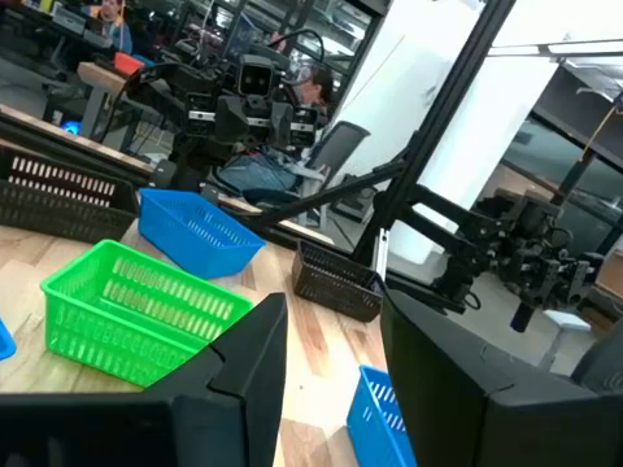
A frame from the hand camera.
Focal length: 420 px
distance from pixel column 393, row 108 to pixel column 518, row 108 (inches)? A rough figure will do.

It comes to 89 in.

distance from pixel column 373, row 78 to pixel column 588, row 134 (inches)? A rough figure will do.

It comes to 88 in.

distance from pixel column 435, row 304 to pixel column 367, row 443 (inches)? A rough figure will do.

It comes to 23 in.

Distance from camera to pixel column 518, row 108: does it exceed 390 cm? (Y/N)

N.

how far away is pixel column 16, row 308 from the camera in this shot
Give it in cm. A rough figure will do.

I'd estimate 33 cm.

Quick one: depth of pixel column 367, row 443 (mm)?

It's about 358 mm away.

